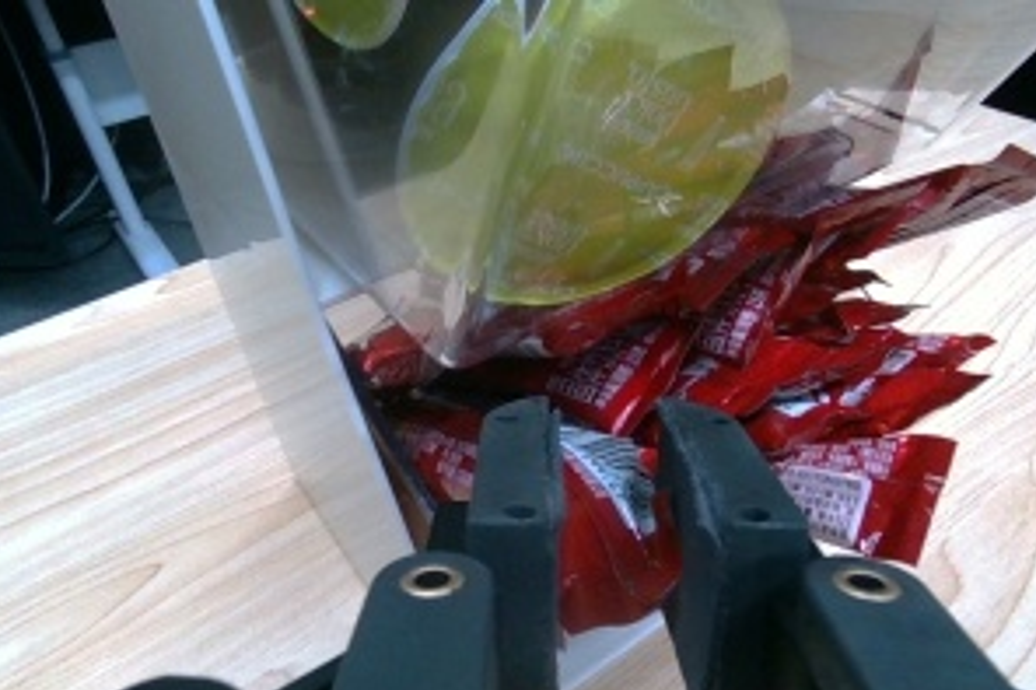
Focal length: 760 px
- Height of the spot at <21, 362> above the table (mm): 0
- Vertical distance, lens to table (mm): 204
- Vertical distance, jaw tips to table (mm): 119
